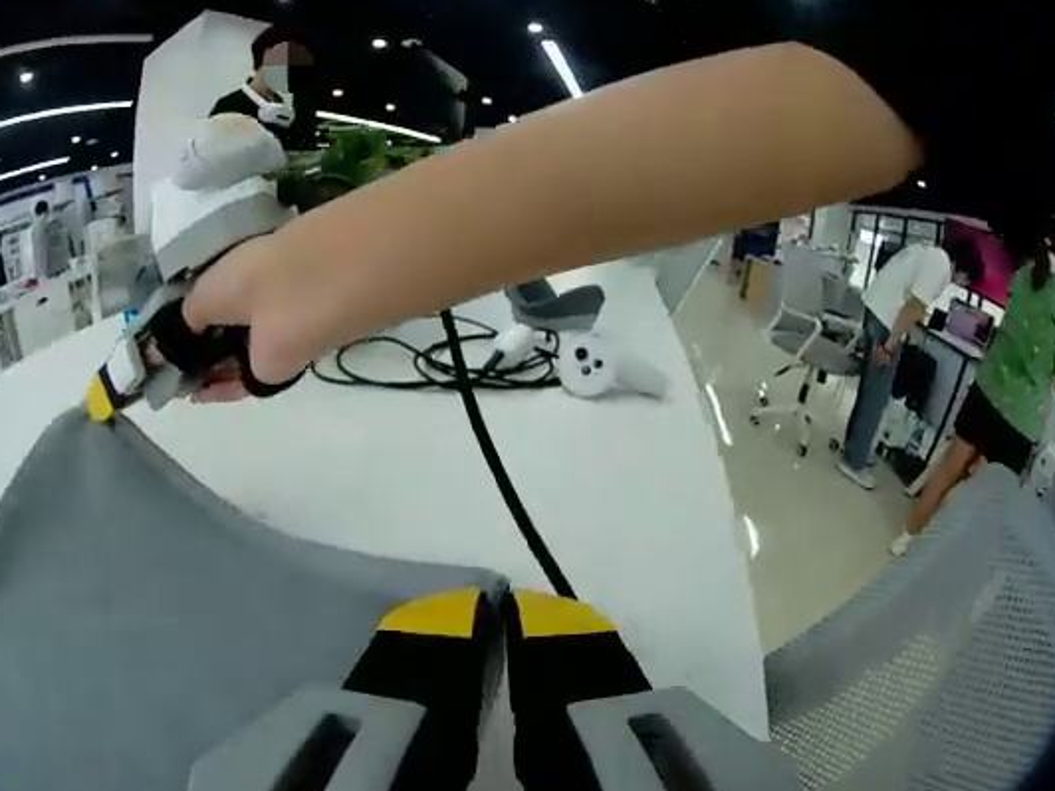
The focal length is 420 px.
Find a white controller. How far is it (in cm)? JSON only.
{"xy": [595, 371], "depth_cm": 45.4}
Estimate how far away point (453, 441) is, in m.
0.37
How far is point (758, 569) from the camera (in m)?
1.27
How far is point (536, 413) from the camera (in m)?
0.42
